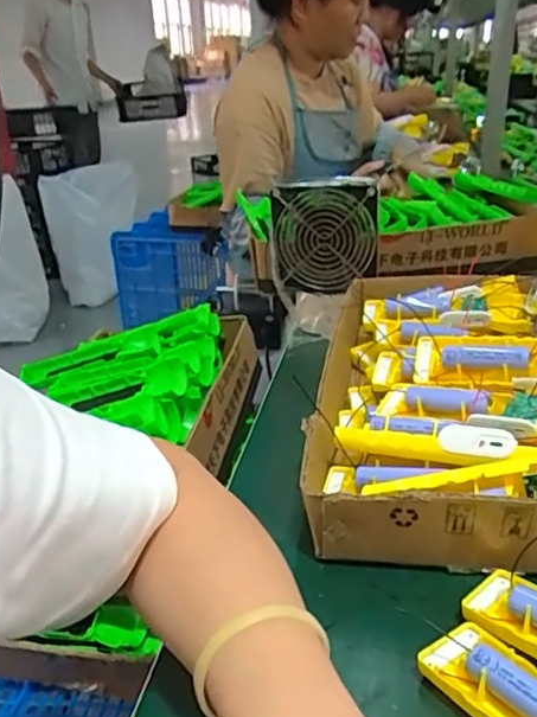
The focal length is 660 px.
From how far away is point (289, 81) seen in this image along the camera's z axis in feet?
4.211

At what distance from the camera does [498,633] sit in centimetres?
35.3

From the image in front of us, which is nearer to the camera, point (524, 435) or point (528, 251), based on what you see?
point (524, 435)

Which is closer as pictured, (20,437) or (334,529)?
(20,437)

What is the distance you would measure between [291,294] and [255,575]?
19.61 inches

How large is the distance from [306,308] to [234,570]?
19.35 inches

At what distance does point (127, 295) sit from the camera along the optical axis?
2.084m

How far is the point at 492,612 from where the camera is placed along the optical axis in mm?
372

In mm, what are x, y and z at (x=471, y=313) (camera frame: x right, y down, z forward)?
(199, -43, 648)

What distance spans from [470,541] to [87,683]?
38.3cm

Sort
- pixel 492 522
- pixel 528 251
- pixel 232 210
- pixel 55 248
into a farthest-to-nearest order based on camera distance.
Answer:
pixel 55 248
pixel 232 210
pixel 528 251
pixel 492 522

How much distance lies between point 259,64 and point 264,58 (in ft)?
0.081

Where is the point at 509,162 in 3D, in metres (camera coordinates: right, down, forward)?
(0.651, -0.524, 1.808)

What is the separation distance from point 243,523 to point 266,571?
0.098 feet

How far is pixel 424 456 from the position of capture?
45.3 cm

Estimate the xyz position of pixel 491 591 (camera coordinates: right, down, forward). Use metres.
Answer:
(0.136, 0.143, 0.393)

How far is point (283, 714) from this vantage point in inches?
9.44

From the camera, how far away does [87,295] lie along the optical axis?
8.901ft

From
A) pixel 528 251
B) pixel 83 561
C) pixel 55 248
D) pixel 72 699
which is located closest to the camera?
pixel 83 561

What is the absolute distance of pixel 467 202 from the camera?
3.349ft

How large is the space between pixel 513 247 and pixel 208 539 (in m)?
0.716

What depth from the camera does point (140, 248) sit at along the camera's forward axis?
2017 mm

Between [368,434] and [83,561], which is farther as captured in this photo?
[368,434]
